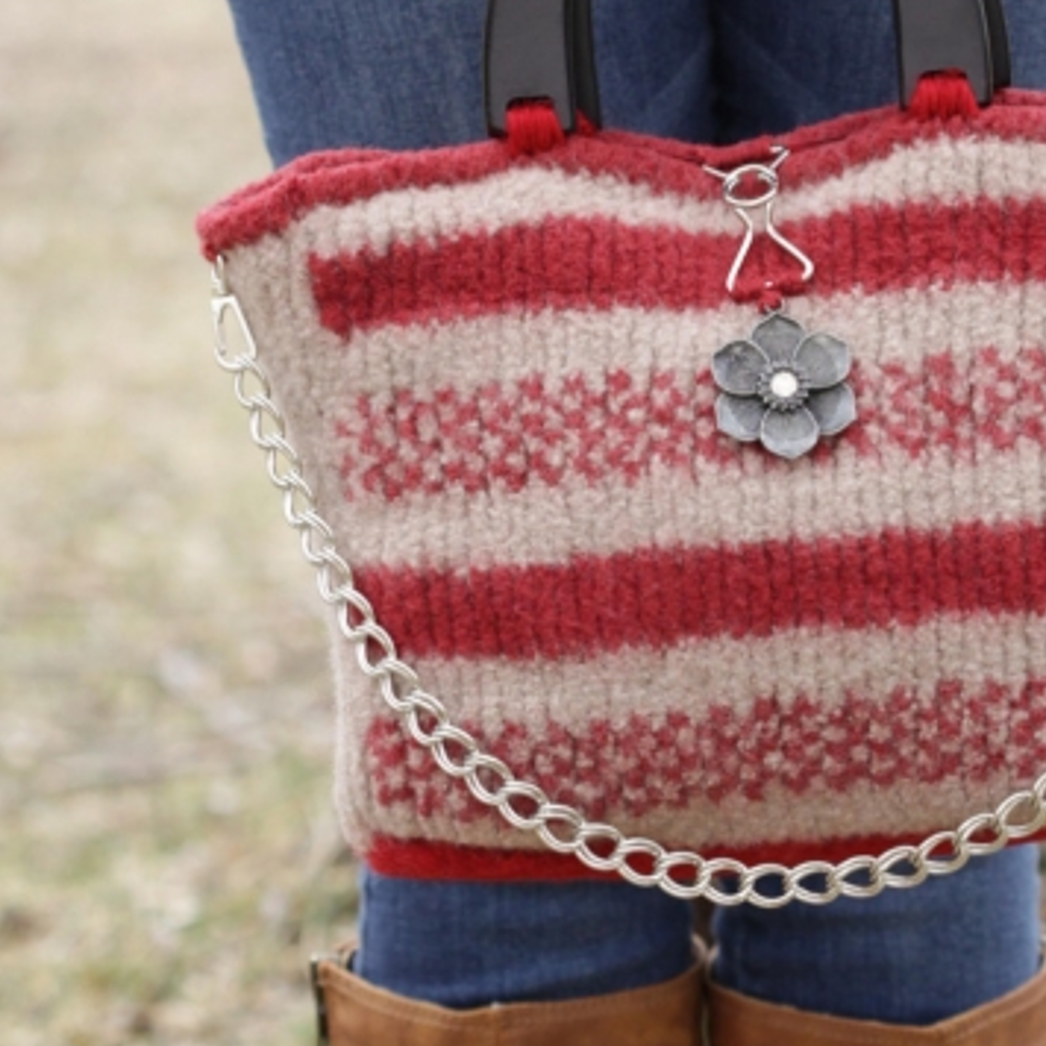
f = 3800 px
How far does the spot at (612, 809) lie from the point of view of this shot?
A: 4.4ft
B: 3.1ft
A: 4.4ft
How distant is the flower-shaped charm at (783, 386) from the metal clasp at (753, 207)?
0.2ft
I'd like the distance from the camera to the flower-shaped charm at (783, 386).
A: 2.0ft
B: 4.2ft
B: 4.2ft
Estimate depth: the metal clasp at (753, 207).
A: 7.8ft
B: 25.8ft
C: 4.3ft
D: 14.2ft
C: 4.3ft
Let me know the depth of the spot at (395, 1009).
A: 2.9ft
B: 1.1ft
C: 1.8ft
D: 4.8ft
D: 4.8ft
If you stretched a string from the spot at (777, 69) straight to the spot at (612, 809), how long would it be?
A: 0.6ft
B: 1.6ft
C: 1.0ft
C: 1.0ft
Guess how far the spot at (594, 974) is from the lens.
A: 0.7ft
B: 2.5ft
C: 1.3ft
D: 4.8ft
D: 4.8ft
